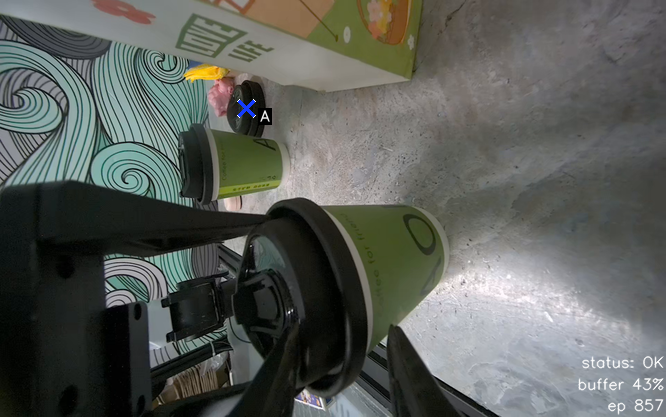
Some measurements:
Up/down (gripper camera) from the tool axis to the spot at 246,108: up
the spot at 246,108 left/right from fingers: 14.4cm to the left
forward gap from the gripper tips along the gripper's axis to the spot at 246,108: 32.6cm
